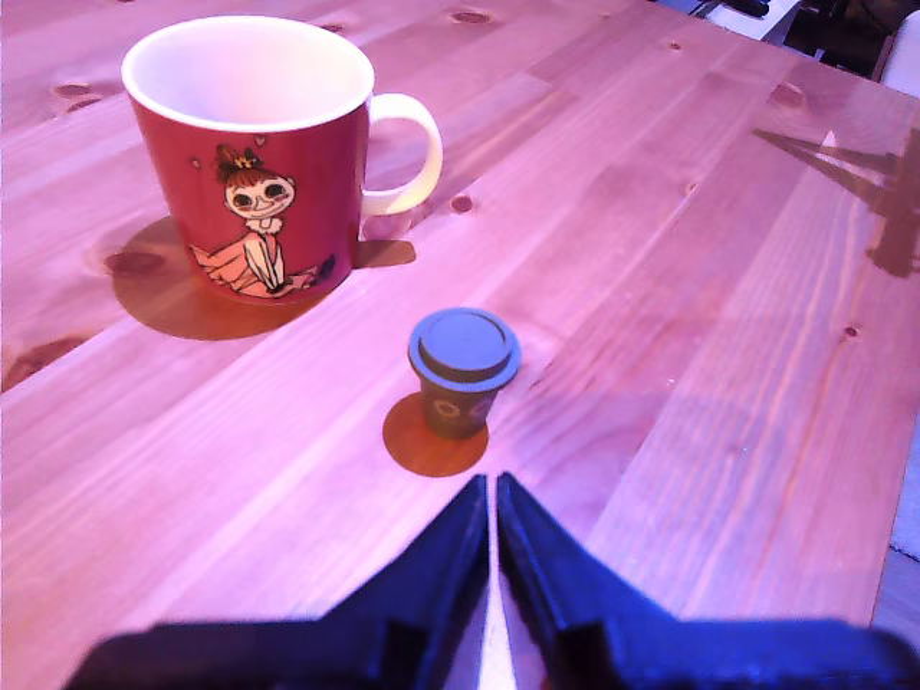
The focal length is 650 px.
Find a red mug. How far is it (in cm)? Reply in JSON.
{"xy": [256, 108], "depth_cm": 26.8}
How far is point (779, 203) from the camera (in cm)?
36.0
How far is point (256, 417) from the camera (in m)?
0.23
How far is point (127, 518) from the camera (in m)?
0.20
